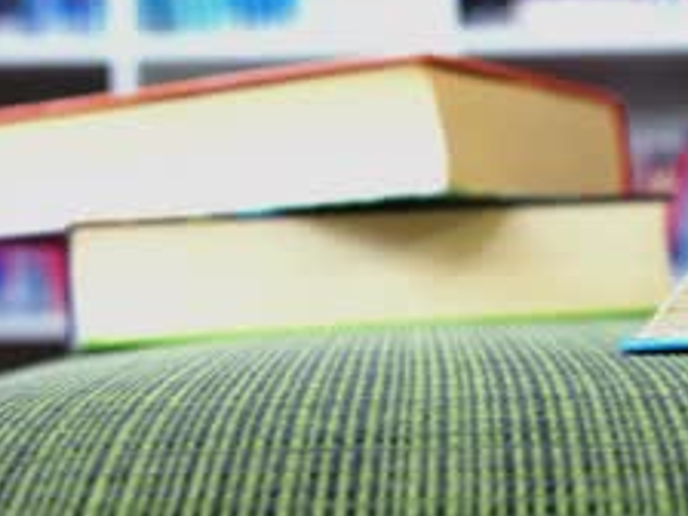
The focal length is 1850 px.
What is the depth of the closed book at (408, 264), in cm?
87.5
